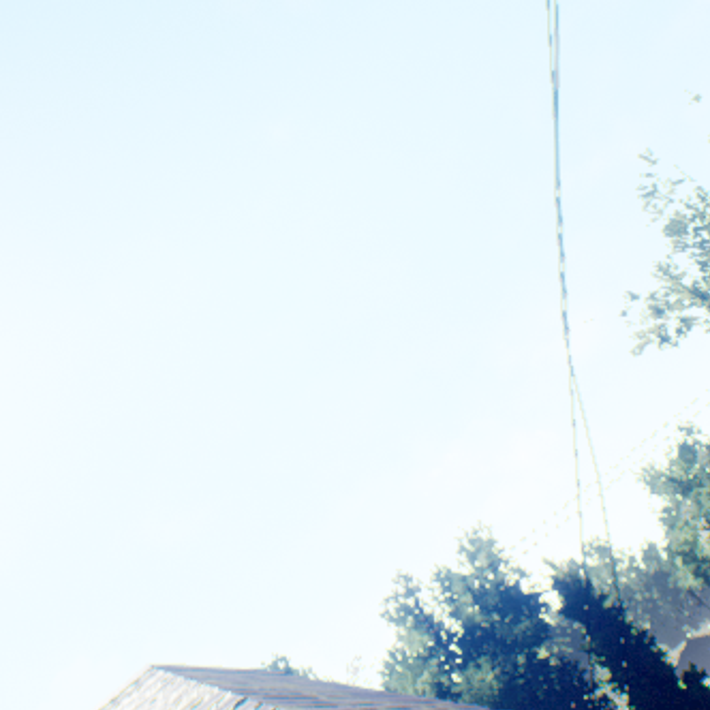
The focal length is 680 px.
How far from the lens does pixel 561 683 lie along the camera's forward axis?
38970mm

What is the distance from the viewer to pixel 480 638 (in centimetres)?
4031

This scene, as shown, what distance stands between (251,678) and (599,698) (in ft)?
98.0

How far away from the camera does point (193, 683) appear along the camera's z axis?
1031 centimetres

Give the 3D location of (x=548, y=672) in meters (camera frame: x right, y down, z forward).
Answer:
(9.58, 16.46, 42.00)

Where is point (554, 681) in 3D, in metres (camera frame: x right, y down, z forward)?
(9.39, 16.02, 39.90)

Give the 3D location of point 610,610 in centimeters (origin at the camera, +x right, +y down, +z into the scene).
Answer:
(1261, 1284, 4115)

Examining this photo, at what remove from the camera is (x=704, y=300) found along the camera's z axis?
4520cm

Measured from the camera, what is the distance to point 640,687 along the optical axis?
39.8 m

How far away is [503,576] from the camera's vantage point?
44.2 meters

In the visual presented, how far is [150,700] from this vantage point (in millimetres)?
10805

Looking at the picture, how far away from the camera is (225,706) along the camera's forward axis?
30.0 ft

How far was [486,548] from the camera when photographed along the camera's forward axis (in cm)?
4038
